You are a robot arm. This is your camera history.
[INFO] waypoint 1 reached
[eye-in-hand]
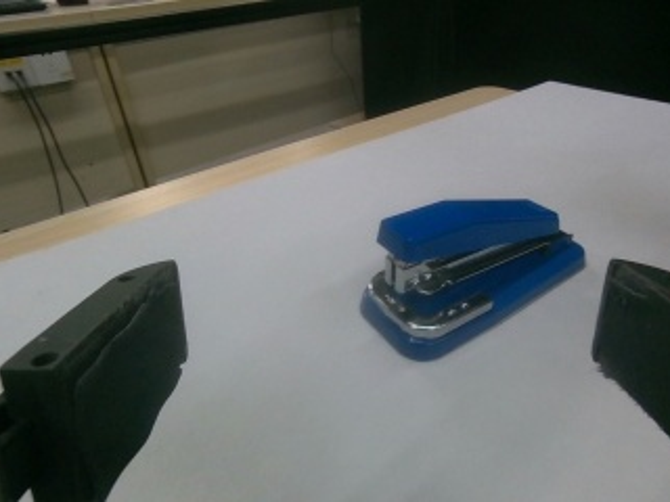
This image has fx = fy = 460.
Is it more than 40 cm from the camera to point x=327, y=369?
No.

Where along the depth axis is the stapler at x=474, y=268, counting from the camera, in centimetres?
It's roughly 23.4 cm from the lens.

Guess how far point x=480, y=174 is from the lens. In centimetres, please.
The camera is 37.9 cm from point x=480, y=174.

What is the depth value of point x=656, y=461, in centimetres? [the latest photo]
16.8 cm or so.

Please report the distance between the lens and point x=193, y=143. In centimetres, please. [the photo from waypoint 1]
146.2 cm.

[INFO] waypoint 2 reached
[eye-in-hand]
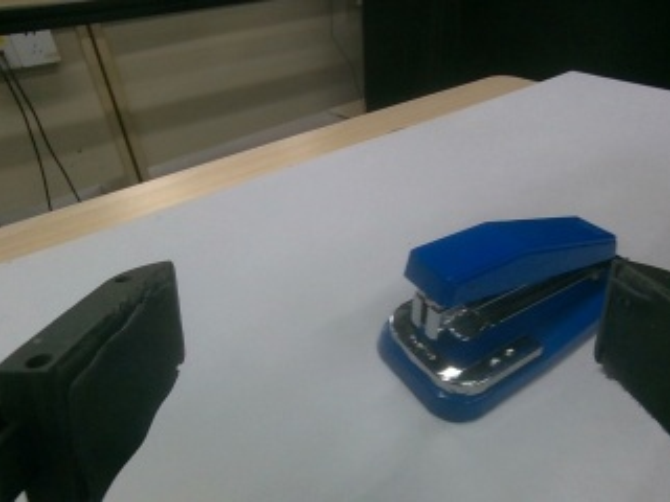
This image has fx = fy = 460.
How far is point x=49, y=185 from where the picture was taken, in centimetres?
120.9 cm.

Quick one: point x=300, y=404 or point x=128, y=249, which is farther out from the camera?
Point x=128, y=249 is further away.

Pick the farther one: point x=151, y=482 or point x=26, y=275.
Point x=26, y=275 is deeper.

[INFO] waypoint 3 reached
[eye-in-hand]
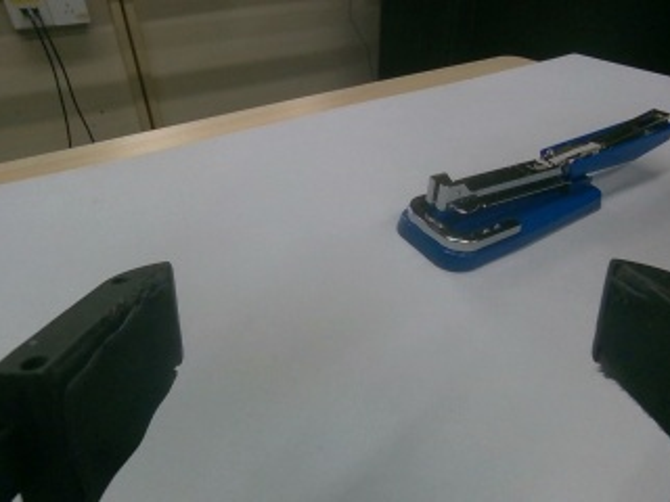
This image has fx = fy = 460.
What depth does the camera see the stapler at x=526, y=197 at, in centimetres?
26.6 cm from the camera.

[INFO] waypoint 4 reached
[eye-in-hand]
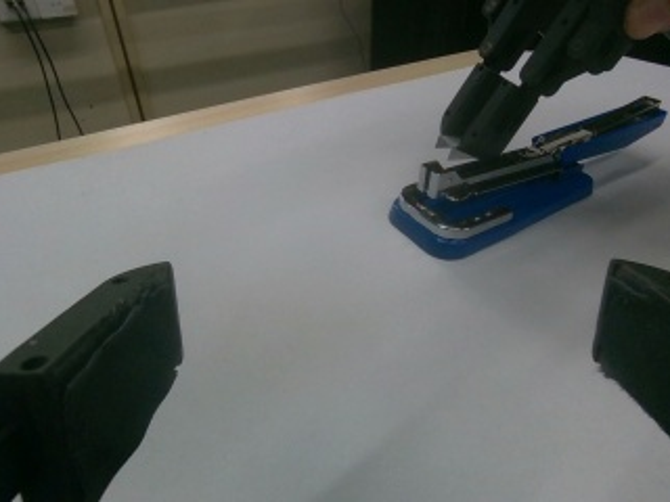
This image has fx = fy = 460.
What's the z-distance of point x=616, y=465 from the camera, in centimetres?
15.3 cm.

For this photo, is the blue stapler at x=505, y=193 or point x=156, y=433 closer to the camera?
Point x=156, y=433 is closer to the camera.

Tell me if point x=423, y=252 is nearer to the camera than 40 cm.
Yes.

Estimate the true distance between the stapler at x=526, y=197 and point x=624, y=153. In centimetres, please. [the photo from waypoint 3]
Close to 9.3 cm.

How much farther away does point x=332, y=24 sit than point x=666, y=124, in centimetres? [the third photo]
126.3 cm.

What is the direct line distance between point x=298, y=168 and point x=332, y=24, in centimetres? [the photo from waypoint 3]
It's about 143.9 cm.

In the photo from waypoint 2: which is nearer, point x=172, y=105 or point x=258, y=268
Point x=258, y=268 is the nearer one.

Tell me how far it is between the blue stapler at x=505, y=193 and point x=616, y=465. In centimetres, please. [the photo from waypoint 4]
Somewhere around 15.3 cm.

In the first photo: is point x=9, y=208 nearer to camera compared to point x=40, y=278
No.

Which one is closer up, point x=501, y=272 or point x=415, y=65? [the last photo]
Point x=501, y=272 is in front.

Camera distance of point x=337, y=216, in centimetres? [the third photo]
It's 28.5 cm away.

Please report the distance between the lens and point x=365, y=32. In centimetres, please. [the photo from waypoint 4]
Point x=365, y=32 sits about 169.1 cm away.

